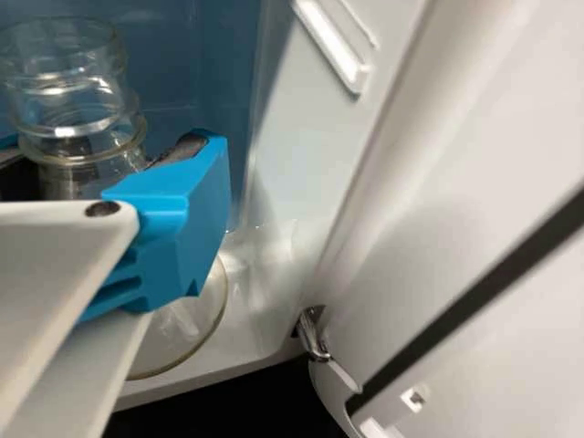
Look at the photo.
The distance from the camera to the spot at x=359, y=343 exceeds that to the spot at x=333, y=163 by 1.8 inches.
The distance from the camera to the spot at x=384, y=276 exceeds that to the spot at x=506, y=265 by 1.4 inches.
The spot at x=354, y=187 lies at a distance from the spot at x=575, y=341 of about 2.6 inches.
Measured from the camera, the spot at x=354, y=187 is 4.4 inches away.
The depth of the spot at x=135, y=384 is 7.7 inches.
